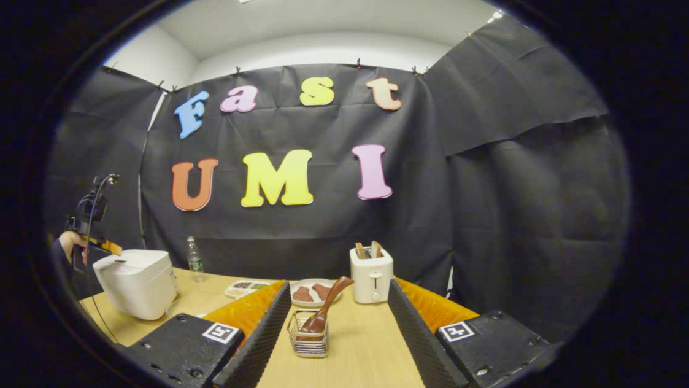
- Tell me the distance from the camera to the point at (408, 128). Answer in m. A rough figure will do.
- Estimated at 0.99 metres.
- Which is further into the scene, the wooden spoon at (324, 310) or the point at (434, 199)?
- Looks like the point at (434, 199).
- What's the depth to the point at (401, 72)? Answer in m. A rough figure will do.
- 1.08 metres, roughly.
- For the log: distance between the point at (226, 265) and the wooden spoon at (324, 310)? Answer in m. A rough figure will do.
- Just about 0.75 metres.
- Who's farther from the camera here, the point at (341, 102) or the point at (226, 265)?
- It's the point at (341, 102).
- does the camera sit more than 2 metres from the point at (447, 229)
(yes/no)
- no
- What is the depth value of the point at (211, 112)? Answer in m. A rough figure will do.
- Roughly 0.90 metres from the viewpoint.
